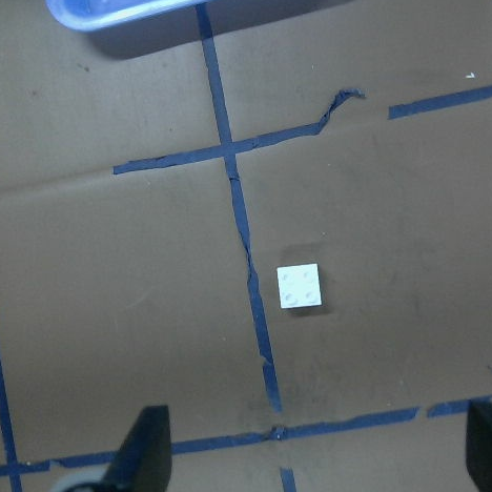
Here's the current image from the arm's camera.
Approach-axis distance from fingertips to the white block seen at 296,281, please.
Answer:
Looks like 220 mm.
